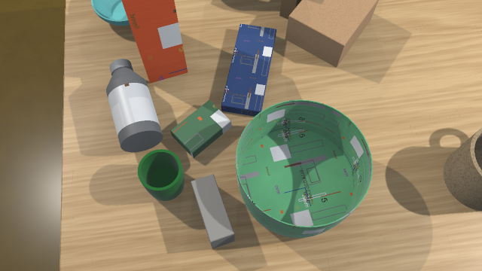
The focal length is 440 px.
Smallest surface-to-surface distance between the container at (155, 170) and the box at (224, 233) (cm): 1.2
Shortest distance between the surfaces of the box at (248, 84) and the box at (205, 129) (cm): 0.6
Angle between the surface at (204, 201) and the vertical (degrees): 90
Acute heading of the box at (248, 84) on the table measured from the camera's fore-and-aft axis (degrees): 10
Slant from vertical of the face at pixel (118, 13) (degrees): 90
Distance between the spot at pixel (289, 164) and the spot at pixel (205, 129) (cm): 12.0
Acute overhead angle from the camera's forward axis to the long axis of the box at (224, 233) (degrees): 20
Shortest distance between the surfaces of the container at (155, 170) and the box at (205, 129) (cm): 2.3
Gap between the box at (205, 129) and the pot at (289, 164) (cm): 4.1
